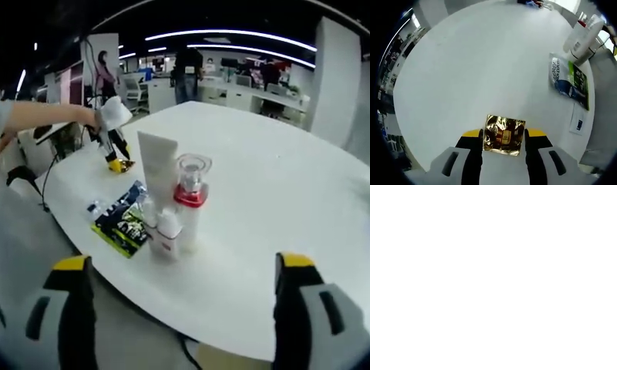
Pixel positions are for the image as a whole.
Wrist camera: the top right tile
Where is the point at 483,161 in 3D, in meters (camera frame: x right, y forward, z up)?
(-0.033, 0.107, -0.117)

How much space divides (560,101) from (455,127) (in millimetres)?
206

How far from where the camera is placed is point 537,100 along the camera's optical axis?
0.135 meters

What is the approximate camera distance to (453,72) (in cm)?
15.5

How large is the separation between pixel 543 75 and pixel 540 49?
83mm

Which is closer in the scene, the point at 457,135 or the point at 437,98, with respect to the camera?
the point at 457,135

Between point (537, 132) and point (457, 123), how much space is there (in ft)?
0.424

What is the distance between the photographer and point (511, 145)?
11.5 cm

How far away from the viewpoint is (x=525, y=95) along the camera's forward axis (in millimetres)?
138

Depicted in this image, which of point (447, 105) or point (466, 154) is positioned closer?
point (466, 154)

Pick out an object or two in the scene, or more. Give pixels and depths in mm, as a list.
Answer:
- table (478, 69): 154 mm

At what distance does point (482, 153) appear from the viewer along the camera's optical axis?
0.111m

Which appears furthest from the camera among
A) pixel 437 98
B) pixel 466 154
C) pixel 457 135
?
pixel 437 98

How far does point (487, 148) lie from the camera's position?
0.375 feet

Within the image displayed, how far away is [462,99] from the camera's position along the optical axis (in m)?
0.138

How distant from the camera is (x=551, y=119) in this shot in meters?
0.125

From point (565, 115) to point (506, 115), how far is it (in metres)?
0.121

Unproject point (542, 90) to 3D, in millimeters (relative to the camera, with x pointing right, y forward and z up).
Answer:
(76, 139, 8)
